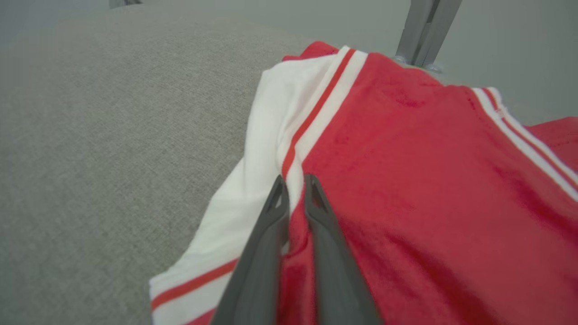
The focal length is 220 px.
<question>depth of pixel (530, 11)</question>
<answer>30.7 centimetres</answer>
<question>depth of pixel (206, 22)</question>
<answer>30.3 centimetres</answer>
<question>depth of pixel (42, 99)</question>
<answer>19.9 centimetres</answer>
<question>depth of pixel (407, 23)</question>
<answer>41.6 centimetres</answer>
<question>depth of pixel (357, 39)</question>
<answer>48.7 centimetres</answer>
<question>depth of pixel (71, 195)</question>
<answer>13.1 centimetres</answer>
